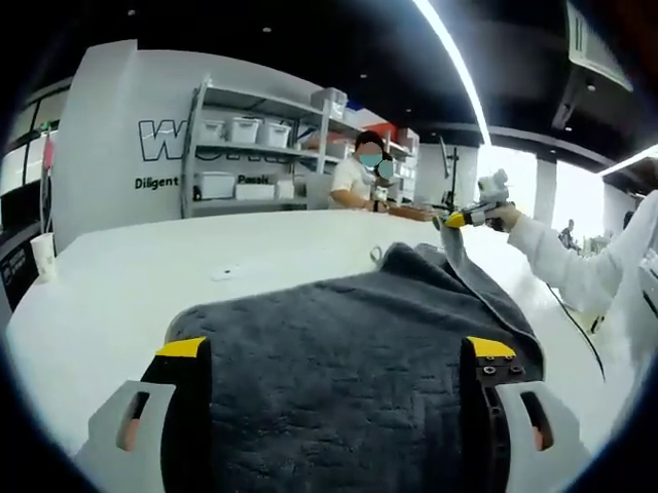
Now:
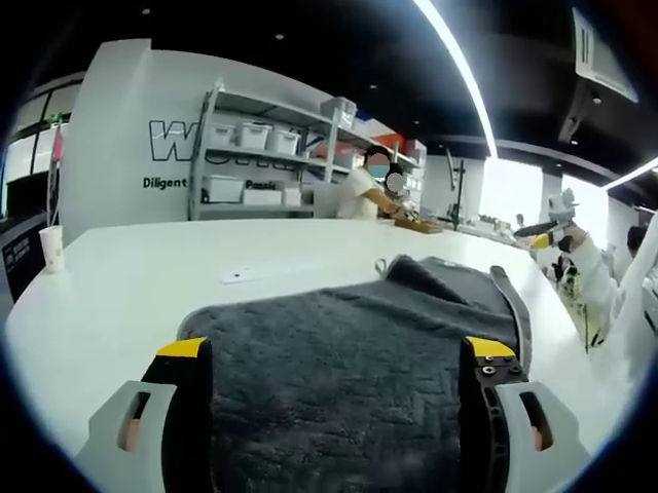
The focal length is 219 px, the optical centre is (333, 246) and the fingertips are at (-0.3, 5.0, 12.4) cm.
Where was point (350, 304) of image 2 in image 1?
[345, 297]
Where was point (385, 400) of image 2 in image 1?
[383, 401]
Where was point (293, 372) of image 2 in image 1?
[285, 373]
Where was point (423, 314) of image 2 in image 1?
[422, 305]
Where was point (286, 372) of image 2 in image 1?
[277, 373]
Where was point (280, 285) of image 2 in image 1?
[272, 279]
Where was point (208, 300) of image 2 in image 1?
[198, 298]
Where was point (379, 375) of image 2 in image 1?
[377, 374]
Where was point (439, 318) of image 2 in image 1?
[439, 309]
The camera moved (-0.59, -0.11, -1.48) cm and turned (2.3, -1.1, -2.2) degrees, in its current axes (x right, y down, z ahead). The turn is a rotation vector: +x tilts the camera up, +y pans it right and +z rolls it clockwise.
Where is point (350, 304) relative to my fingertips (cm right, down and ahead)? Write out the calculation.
Same point in image 1: (345, 297)
Lens distortion: small
Without the rotation = (345, 297) rotated by (-2.3, 1.1, 2.2) degrees = (347, 307)
Parallax in x = 347 - 350 = -3 px, too small to triangulate
Depth by eye ≈ 28.9 cm
Right of the camera ≈ 2.3 cm
Down from the camera ≈ 7.9 cm
From the fingertips = (right, down, depth) - fingertips = (2.3, 7.9, 28.9) - (-0.3, 5.0, 12.4) = (2.6, 2.9, 16.5) cm
Between the fingers? no
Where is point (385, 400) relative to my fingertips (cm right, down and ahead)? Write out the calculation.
Same point in image 1: (383, 401)
Lens distortion: significant, but it mostly cancels in the depth
Without the rotation = (383, 401) rotated by (-2.3, 1.1, 2.2) degrees = (383, 417)
Parallax in y = 417 - 400 = 17 px
Pixels from centre = 417 - 246 = 171 px
Depth = (focal length * move down - pixels from centre * move ahead) / parallax = (219 * (-0.11) - 171 * (-1.48)) / 17 = (-24.09 - (-253.08)) / 17 = 228.99 / 17 = 13.5 cm
Right of the camera ≈ 4.0 cm
Down from the camera ≈ 11.9 cm
From the fingertips = (right, down, depth) - fingertips = (4.0, 11.9, 13.5) - (-0.3, 5.0, 12.4) = (4.3, 6.9, 1.1) cm
Between the fingers? no
